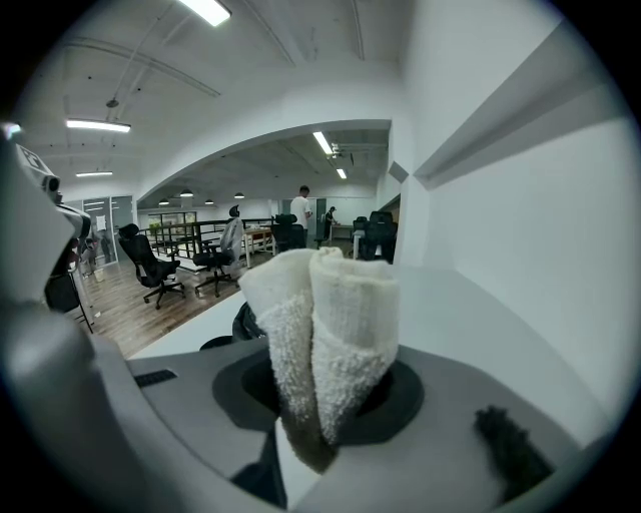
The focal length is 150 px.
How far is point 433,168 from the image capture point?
3.171 ft

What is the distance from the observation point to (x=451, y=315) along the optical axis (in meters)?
0.353

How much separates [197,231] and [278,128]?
8.620 ft

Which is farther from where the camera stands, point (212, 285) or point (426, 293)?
point (212, 285)

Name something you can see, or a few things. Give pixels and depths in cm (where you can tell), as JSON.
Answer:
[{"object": "cloth", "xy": [326, 337]}, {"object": "backpack", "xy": [244, 324], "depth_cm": 26.6}]

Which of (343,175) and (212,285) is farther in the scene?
(343,175)

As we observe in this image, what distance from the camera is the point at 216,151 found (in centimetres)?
184.3

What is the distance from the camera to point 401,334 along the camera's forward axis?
310 mm

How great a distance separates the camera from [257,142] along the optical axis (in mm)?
1786

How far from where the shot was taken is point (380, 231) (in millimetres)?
2154

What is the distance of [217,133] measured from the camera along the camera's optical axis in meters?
1.781

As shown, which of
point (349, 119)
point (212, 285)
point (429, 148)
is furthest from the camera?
point (212, 285)

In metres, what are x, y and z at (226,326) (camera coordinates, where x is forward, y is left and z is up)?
(0.312, 0.233, -0.163)

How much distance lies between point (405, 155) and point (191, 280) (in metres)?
3.660

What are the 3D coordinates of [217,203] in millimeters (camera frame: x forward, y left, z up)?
(4870, 3997, 2091)

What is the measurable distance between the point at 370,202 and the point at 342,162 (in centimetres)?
170.3

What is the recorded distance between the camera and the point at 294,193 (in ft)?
16.149

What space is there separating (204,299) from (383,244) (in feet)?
8.870
